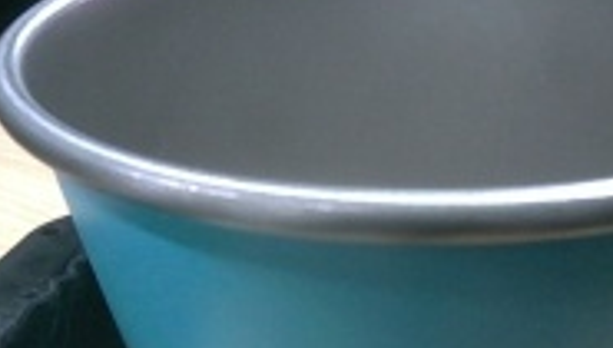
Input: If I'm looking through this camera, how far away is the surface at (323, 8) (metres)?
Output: The surface at (323, 8) sits about 0.120 metres away.
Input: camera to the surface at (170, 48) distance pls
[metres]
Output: Around 0.100 metres.
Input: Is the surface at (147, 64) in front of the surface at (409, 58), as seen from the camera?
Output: Yes
